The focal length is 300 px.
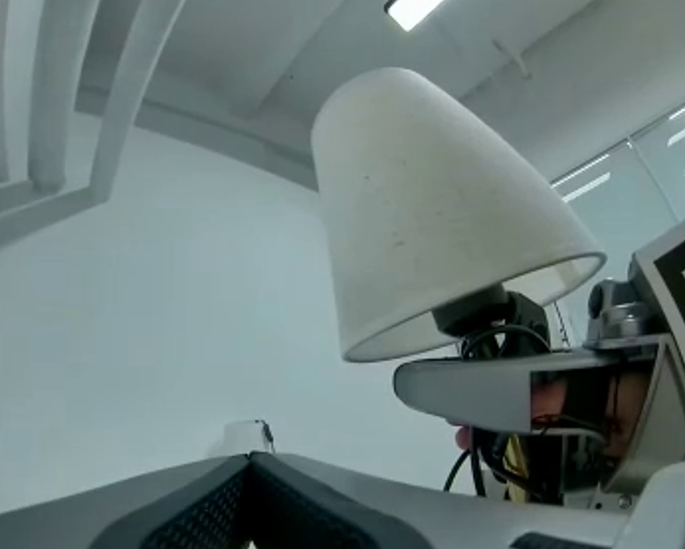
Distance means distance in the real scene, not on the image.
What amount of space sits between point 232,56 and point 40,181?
5.029 feet

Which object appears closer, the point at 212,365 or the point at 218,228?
the point at 212,365

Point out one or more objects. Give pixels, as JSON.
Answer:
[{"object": "lamp", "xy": [434, 213]}]

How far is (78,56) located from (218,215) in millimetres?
902

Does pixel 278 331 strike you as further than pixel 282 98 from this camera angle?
No

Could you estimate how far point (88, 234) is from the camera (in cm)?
82.9

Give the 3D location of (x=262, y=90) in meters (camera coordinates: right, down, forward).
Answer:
(-0.501, -1.333, 1.940)

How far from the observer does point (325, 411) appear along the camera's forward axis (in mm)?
1378

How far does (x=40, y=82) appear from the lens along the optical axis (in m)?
0.462

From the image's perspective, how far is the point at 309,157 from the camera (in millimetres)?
2379

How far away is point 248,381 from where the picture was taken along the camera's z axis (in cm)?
112.4

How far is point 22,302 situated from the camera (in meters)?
0.586

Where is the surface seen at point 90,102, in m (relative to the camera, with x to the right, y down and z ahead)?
(-1.194, -0.938, 1.069)

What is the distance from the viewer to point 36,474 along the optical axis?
440 millimetres

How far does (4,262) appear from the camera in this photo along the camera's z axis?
572 millimetres

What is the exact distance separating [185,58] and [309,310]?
71.74 inches

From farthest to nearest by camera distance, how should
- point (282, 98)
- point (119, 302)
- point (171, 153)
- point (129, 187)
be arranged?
point (282, 98)
point (171, 153)
point (129, 187)
point (119, 302)

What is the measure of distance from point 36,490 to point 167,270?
896 mm
